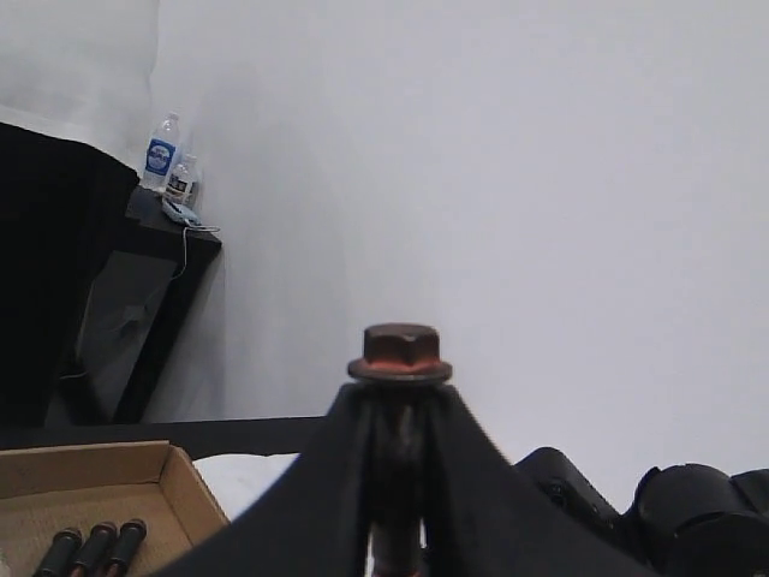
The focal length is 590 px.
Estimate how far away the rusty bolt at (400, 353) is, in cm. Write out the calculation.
Real size ≈ 1.1 cm
Opposite edges: (400, 323), (400, 381)
Size in the image = 381 - 323 = 58 px
Distance from the camera = focal length · real size / size in the image = 590 · 1.1 / 58 = 11.2 cm
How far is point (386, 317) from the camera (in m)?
1.027
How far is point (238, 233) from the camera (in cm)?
141.3
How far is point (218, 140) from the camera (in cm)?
152.6
